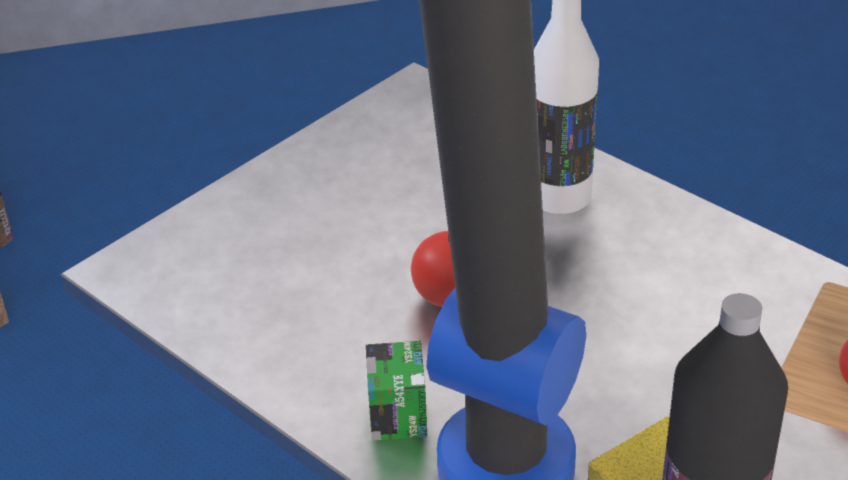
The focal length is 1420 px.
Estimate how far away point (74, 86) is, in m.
3.567
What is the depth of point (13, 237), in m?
3.101
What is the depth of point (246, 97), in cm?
350.4
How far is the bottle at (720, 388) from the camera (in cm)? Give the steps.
Actual size ≈ 8.6 cm
Edges: (673, 383), (786, 396)
Apparent size = √((786 - 673)² + (396 - 383)²) = 114 px
Distance = focal length × actual size / apparent size = 1420 × 8.6 / 114 = 107.1 cm
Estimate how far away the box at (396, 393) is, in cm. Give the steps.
Actual size ≈ 9.3 cm
Edges: (393, 342), (400, 438)
Apparent size = √((400 - 393)² + (438 - 342)²) = 96 px
Distance = focal length × actual size / apparent size = 1420 × 9.3 / 96 = 137.6 cm
